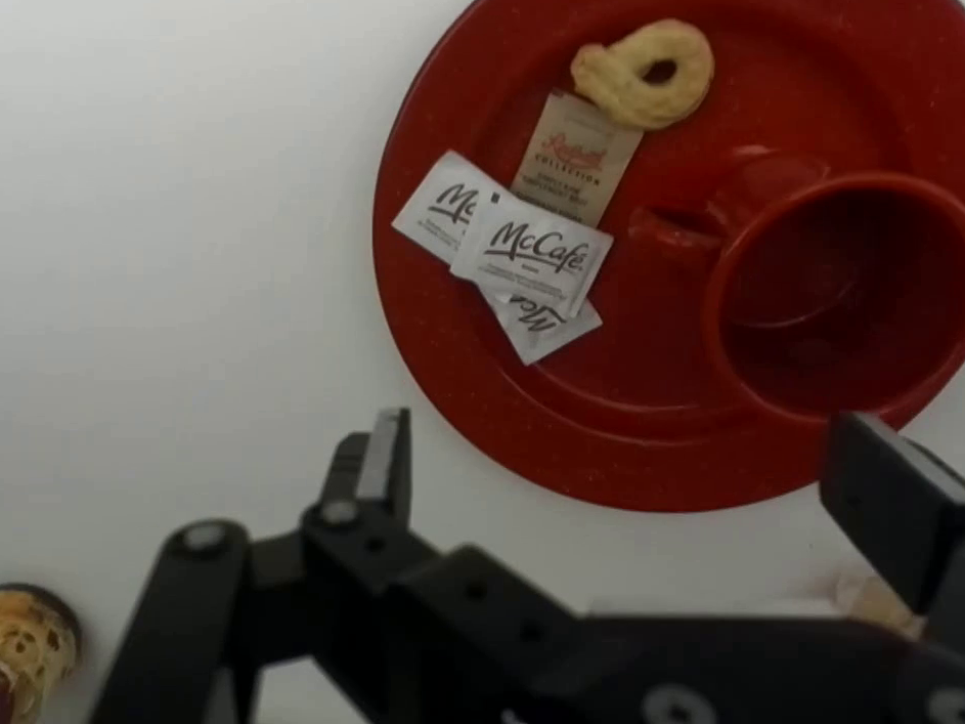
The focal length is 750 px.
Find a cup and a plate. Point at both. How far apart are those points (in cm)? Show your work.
Cup: at (841, 259), depth ≈ 33.5 cm
Plate: at (860, 82), depth ≈ 29.7 cm
Difference across the image ≈ 6.6 cm
Depth difference = 33.5 − 29.7 = 3.8 cm
Straight-line distance = √(difference across the image² + depth difference²) = √(6.6² + 3.8²) = 7.6 cm
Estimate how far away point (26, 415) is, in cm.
42.0
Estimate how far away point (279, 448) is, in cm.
40.9
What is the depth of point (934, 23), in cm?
27.6
